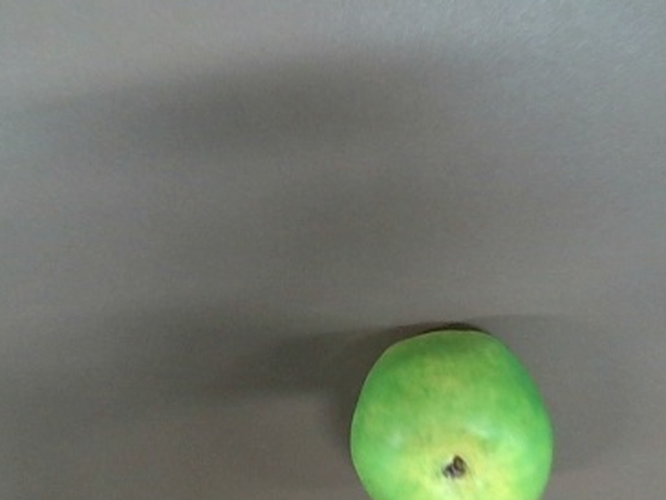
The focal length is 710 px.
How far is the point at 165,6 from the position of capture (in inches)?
11.07

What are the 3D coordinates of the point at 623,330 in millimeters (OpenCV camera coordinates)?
(122, 34, 296)

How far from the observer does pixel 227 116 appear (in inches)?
11.43

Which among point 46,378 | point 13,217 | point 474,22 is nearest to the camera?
point 474,22

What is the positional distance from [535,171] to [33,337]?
0.771ft

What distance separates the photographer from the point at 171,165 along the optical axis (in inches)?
11.73

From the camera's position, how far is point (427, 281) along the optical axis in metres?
0.300

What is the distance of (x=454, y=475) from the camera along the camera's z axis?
0.819ft

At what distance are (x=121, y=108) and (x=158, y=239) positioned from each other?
0.055 metres

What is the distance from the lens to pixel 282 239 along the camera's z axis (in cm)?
30.2

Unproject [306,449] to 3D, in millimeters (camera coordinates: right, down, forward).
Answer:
(-13, 95, 328)

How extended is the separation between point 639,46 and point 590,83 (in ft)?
0.068

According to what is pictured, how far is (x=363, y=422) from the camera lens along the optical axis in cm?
26.4

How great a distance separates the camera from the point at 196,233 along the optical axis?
1.000 ft

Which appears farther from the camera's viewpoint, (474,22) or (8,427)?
(8,427)

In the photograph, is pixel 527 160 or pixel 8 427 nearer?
pixel 527 160

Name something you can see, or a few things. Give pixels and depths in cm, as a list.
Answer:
- apple (451, 436): 24.7 cm

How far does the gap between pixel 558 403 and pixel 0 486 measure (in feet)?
0.920
